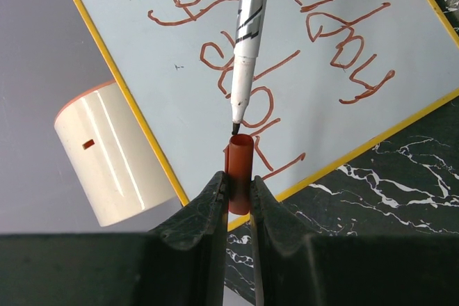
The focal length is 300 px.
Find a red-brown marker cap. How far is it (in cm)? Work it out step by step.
Pixel: (239, 149)
Edge pixels: (239, 134), (239, 214)
Apparent size = 214 - 134 = 80 px
True size ~ 3.7 cm
Distance = focal length * true size / apparent size = 300 * 3.7 / 80 = 13.9 cm
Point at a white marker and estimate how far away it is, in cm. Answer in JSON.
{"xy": [239, 99], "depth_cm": 12.4}
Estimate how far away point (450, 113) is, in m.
0.303
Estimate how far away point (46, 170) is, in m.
0.579
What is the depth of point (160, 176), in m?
0.379
